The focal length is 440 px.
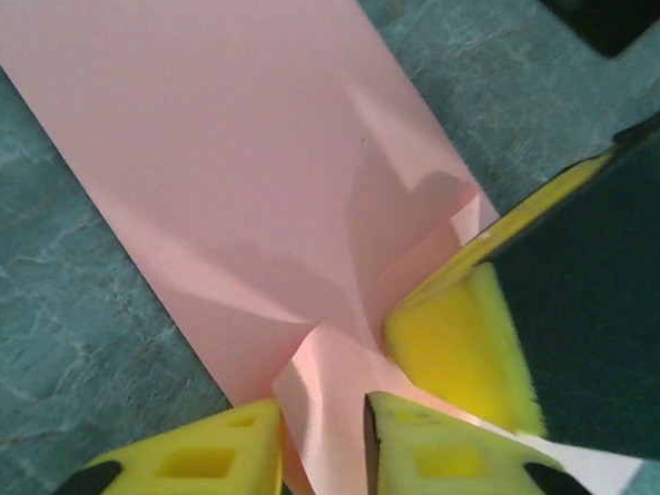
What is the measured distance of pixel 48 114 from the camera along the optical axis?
0.10 meters

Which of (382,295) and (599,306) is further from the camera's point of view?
(382,295)

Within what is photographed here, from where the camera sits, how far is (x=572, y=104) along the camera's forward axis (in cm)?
17.0

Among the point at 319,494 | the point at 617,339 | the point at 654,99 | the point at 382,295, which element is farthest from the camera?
the point at 654,99

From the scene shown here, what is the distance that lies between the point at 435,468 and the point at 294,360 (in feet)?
0.14

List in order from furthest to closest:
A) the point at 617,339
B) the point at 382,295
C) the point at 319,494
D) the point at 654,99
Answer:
1. the point at 654,99
2. the point at 382,295
3. the point at 319,494
4. the point at 617,339

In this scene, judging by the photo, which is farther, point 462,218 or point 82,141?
point 462,218

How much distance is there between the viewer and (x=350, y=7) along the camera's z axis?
14.1cm

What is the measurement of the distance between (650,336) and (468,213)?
0.07 meters

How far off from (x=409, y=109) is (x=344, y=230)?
4.8cm

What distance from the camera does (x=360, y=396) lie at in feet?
0.36

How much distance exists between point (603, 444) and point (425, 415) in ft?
0.10

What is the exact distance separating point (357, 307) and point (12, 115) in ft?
0.30

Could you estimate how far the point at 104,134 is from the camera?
0.336 feet

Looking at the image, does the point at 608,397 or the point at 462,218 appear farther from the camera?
the point at 462,218

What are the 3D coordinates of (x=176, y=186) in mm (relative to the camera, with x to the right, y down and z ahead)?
(-37, -15, 106)

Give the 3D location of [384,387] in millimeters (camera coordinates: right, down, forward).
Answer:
(14, 36, 113)

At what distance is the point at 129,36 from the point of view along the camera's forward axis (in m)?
0.11

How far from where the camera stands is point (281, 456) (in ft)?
0.31

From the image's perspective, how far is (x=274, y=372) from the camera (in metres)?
0.10

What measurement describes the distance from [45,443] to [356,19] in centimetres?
14.1

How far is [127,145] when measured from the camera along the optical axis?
4.08 inches

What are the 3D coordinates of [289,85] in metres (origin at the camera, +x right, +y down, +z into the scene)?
(-0.011, -0.046, 0.125)
